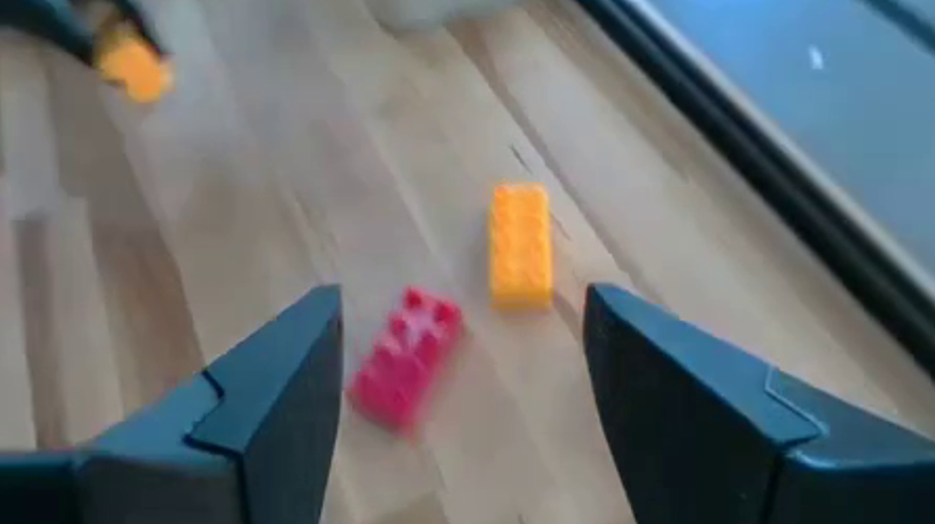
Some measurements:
To land the fingertips on the red block at x=405, y=355, translate the gripper 11 mm to the left, 130 mm down and 183 mm forward.
The lateral shift required before the jaws line up with the yellow-orange block at x=518, y=244 is 48 mm to the right.
In the gripper's forward direction, the gap from the tips to the yellow-orange block at x=518, y=244 measures 231 mm.
